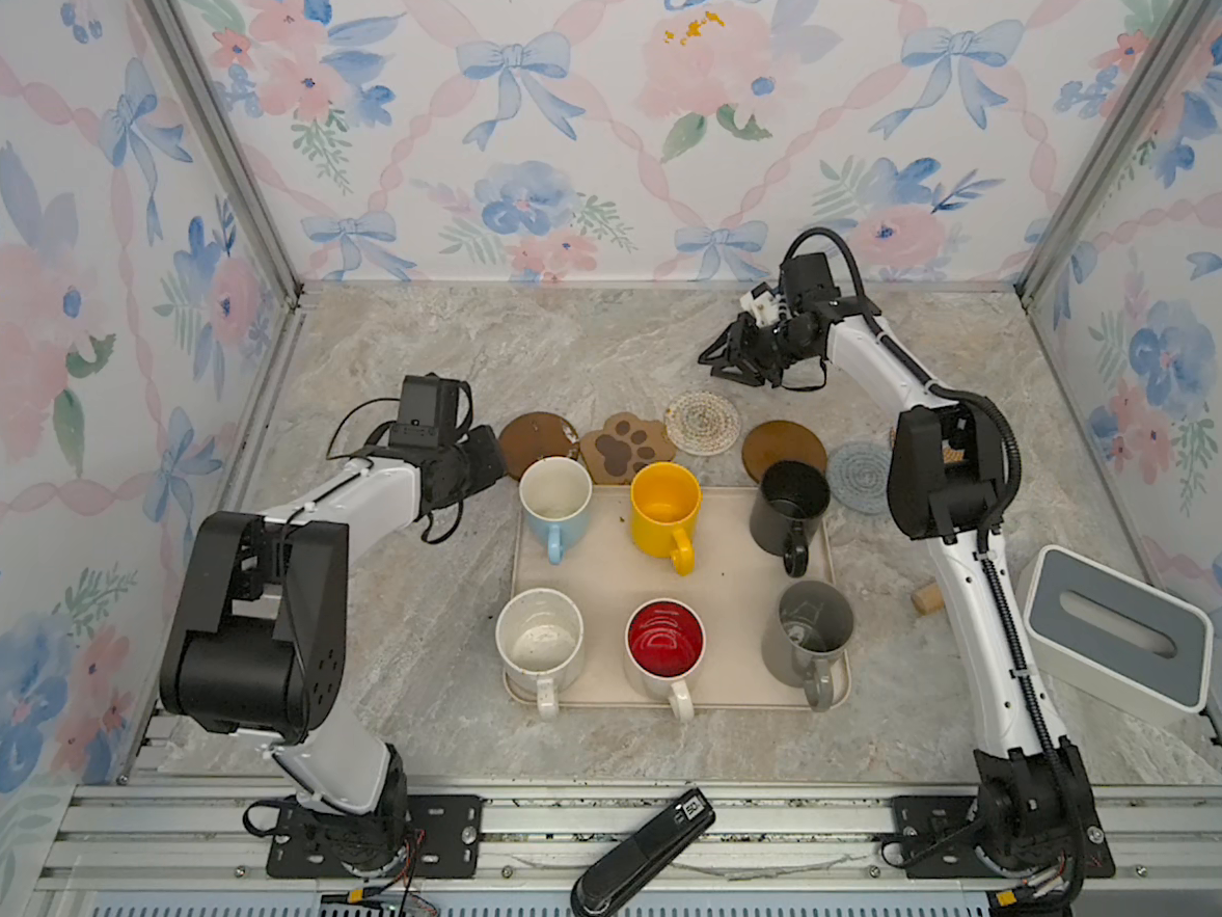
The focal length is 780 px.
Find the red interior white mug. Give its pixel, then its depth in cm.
(666, 639), 86.4 cm
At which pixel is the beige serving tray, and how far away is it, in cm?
(606, 566), 95.3 cm
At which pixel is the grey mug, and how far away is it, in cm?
(808, 624), 87.4 cm
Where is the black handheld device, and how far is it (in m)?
(689, 813), 0.735 m
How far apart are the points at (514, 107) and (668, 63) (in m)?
0.211
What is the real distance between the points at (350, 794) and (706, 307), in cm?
81.7
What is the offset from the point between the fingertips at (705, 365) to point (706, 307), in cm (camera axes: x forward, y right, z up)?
9.2, 1.2, 8.9
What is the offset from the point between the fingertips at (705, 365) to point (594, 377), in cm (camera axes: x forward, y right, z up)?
0.4, -16.0, -1.8
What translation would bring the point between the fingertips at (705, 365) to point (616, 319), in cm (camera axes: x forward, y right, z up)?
7.7, -12.9, 7.1
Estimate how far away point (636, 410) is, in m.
1.083
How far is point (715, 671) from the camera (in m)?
0.859
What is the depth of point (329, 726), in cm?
55.8
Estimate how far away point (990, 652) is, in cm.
69.3
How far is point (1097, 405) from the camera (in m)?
1.105
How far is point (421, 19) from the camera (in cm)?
94.3
